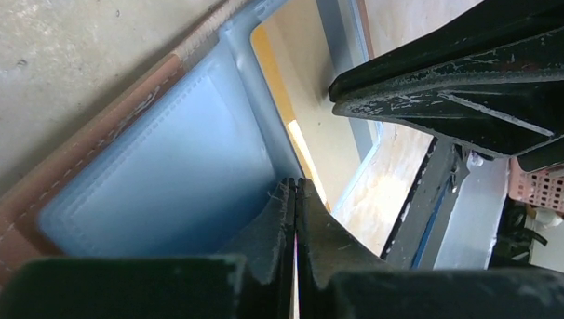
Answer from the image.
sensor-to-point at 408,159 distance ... 28.5cm.
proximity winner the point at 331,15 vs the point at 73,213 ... The point at 73,213.
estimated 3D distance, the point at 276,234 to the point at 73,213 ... 4.3cm.
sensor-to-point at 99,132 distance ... 8.9cm.
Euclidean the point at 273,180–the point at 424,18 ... 19.1cm.
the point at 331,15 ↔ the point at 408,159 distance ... 16.0cm.
